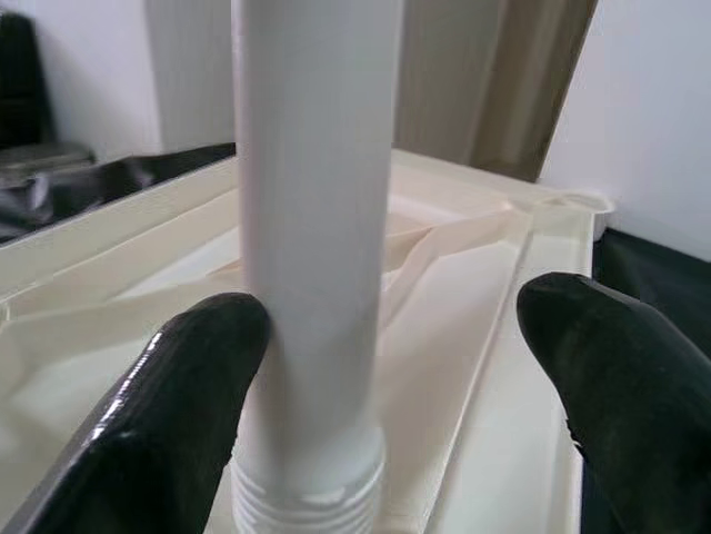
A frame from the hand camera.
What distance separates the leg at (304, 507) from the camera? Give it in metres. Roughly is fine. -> 0.10 meters
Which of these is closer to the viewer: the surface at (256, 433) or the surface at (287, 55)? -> the surface at (287, 55)
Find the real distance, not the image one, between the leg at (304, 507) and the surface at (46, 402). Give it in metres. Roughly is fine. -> 0.18 meters
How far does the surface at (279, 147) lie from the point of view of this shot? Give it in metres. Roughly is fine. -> 0.08 meters
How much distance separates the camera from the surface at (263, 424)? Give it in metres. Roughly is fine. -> 0.10 meters
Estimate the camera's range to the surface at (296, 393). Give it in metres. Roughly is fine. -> 0.10 meters
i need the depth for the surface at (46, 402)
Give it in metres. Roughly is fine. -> 0.21 meters
